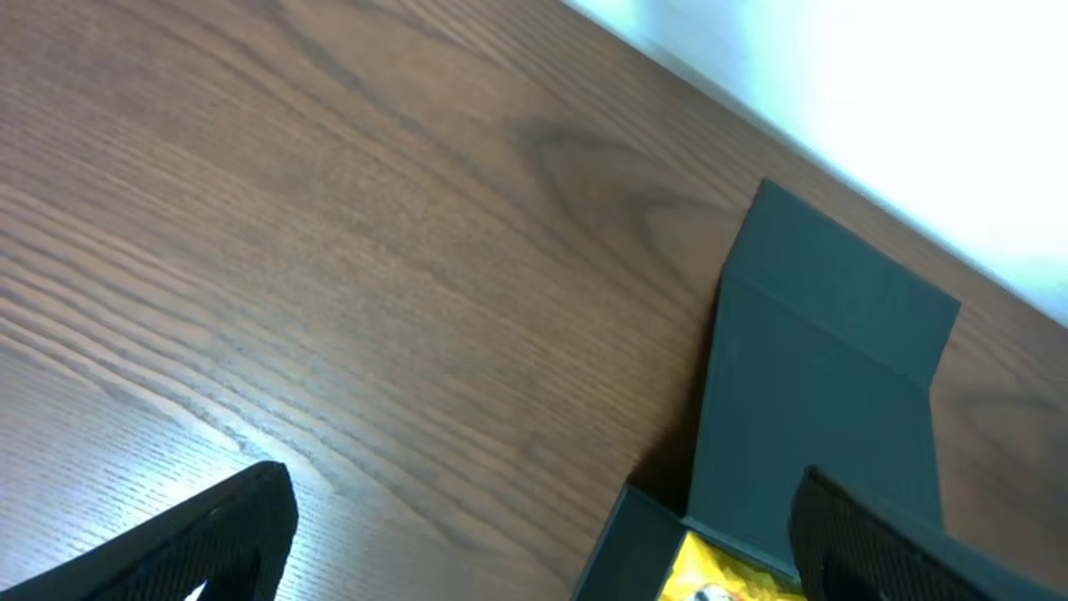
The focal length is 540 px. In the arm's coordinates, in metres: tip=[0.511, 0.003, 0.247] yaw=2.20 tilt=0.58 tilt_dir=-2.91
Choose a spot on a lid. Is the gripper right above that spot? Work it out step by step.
Lid: at (831, 323)
Going straight down, the gripper lands at: (436, 383)
Offset right in the image ≈ 0.290 m
Offset up in the image ≈ 0.044 m
Image right, in the arm's axes = (cos(yaw), sin(yaw)) = (cos(2.20), sin(2.20)) = (-0.589, 0.808)
Image up, in the arm's axes = (-sin(yaw), cos(yaw)) = (-0.808, -0.589)
Move = offset right × image right + offset up × image up = 0.290 × (-0.589, 0.808) + 0.044 × (-0.808, -0.589) = (-0.206, 0.208) m
Goal = tip + move = (0.511, 0.003) + (-0.206, 0.208) = (0.305, 0.211) m
Distance to move = √((-0.206)² + 0.208²) = 0.293 m
Lined up (within 0.02 m)? 0.293 ≥ 0.02, so no
